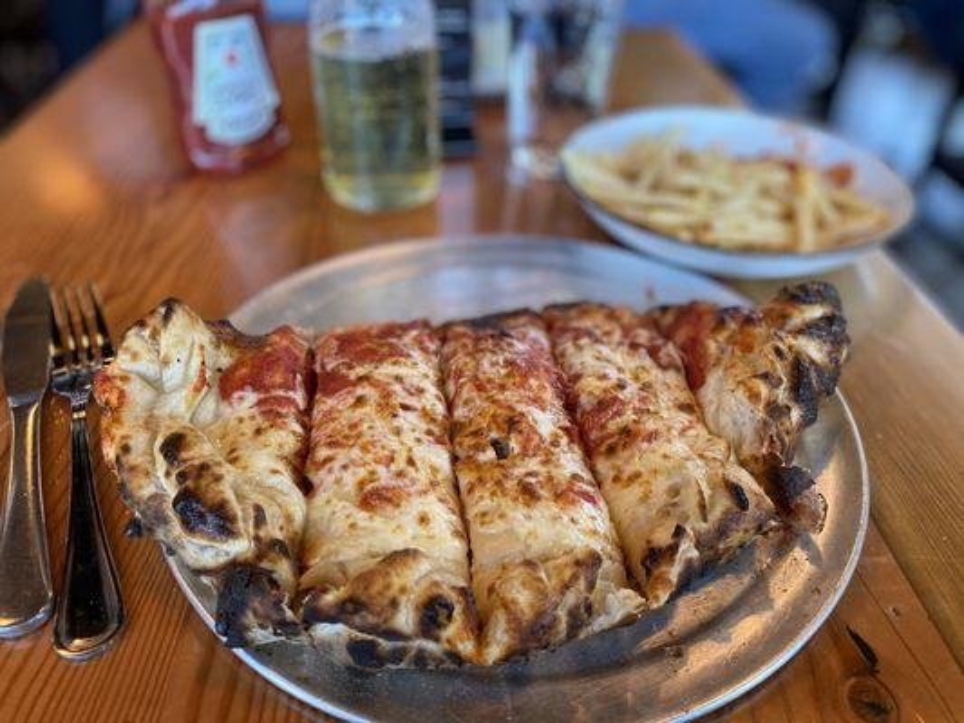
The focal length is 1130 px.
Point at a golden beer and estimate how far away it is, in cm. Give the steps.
Location: (377, 114)
Endpoints: (368, 28), (389, 208)
Span in the image = √((389 - 368)² + (208 - 28)²) = 181 px
Physical span ≈ 10.7 cm
Depth = focal length · physical span / span in the image = 1130 · 10.7 / 181 = 66.8 cm
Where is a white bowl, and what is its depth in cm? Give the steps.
Location: (744, 143)
Endpoints: (563, 150), (910, 212)
Span in the image = √((910 - 563)² + (212 - 150)²) = 352 px
Physical span ≈ 22.7 cm
Depth = focal length · physical span / span in the image = 1130 · 22.7 / 352 = 72.9 cm
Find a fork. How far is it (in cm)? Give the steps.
Location: (87, 530)
Endpoints: (76, 291), (91, 657)
Span in the image = √((91 - 76)² + (657 - 291)²) = 366 px
Physical span ≈ 15.4 cm
Depth = focal length · physical span / span in the image = 1130 · 15.4 / 366 = 47.5 cm
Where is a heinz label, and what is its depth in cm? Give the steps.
Location: (232, 82)
Endpoints: (225, 18), (239, 143)
Span in the image = √((239 - 225)² + (143 - 18)²) = 126 px
Physical span ≈ 7.6 cm
Depth = focal length · physical span / span in the image = 1130 · 7.6 / 126 = 68.2 cm
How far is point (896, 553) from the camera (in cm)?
49.4
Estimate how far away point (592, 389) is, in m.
0.492
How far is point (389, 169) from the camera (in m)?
0.690
